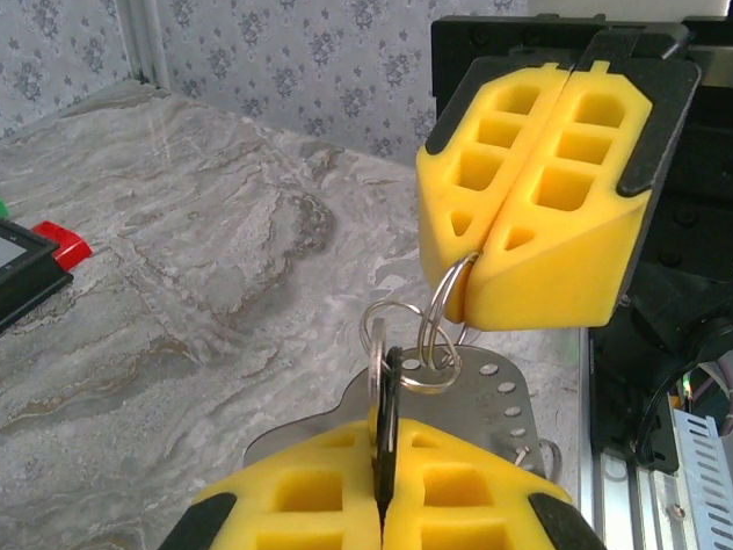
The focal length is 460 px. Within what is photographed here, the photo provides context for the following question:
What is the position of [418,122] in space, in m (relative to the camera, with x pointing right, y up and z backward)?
(0.078, 0.232, -0.690)

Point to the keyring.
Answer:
(441, 303)

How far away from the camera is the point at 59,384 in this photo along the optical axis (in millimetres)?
351

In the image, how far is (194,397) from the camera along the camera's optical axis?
1.182ft

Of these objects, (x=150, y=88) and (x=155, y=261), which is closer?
(x=155, y=261)

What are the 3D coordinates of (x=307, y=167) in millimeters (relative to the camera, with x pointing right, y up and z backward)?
(-78, 144, -613)

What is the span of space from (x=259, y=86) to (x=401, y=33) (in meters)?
0.256

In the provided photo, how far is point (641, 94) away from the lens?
98 millimetres

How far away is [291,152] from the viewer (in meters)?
0.633

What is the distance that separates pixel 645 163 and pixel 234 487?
3.70 inches

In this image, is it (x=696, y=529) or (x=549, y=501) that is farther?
(x=696, y=529)

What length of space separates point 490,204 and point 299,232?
17.18 inches

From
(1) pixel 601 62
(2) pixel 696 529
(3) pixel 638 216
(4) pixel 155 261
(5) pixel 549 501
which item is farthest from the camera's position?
(4) pixel 155 261

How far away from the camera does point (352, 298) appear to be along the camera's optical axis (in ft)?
1.502

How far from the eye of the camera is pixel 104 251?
45.5 centimetres

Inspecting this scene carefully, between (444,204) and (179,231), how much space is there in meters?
0.450

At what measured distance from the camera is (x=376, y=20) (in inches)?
24.36

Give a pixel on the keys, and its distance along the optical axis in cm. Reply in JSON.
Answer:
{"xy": [391, 386], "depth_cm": 6.4}

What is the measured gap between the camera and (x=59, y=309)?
399 mm
